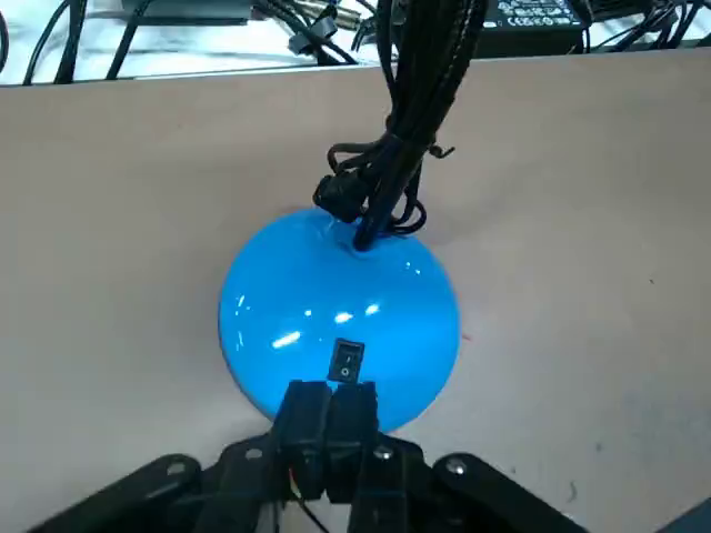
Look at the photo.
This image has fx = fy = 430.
Operator: Estimate, in the real 3D scene, the distance from the switch seen at <348, 362> to point <50, 220>.
[A] 13.1 centimeters
[B] 26.4 centimeters
[C] 18.6 centimeters
Robot: [C]
Operator: Estimate, in the real 3D scene, the distance from point <563, 148> to point <354, 42>.
[A] 42.2 centimeters
[B] 88.7 centimeters
[C] 186.2 centimeters
[D] 20.1 centimeters
Robot: [D]
Operator: Estimate, in the real 3D scene, the distance from point <151, 415> to point <303, 168>.
[A] 9.9 centimeters
[B] 17.7 centimeters
[C] 5.6 centimeters
Robot: [B]
Operator: Estimate, in the real 3D scene, the distance from point <506, 257> to point <21, 314>.
[A] 53.8 centimeters
[B] 100.2 centimeters
[C] 186.5 centimeters
[D] 28.9 centimeters
Robot: [D]
Operator: Is point <303, 168> nearer the camera than the switch seen at <348, 362>, or is it the reverse?
[A] the switch seen at <348, 362>
[B] point <303, 168>
Robot: [A]
